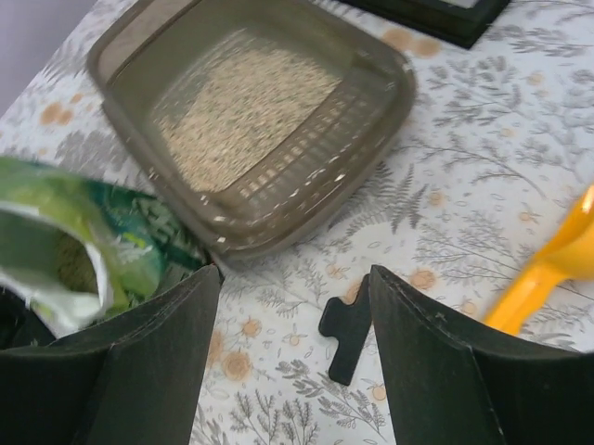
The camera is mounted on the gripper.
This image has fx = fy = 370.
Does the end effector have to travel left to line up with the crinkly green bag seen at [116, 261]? yes
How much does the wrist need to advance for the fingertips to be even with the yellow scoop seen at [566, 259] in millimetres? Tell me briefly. Something like 68 millimeters.
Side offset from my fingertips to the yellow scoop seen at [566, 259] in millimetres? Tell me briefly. Probably 195 millimeters right.
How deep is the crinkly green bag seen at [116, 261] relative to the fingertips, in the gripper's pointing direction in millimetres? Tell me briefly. About 86 millimeters along the axis.
